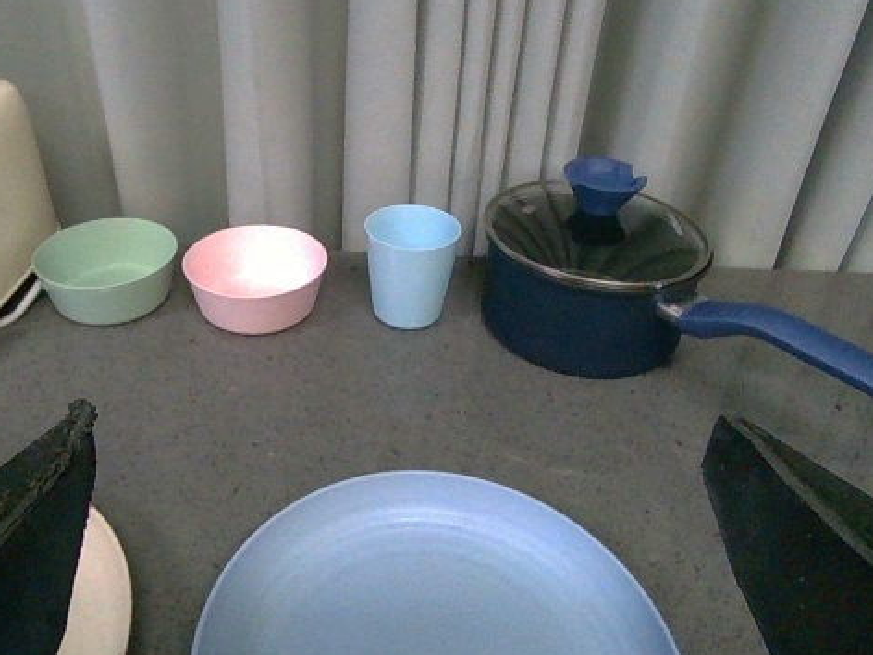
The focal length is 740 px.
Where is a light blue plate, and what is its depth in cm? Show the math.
Location: (437, 598)
Endpoints: (213, 588), (642, 588)
Size in the image = 642 − 213 = 429 px
Physical size ≈ 20.9 cm
Depth = focal length × physical size / size in the image = 740 × 20.9 / 429 = 36.1 cm
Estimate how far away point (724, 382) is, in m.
0.53
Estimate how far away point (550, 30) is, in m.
0.57
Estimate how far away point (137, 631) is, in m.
0.37
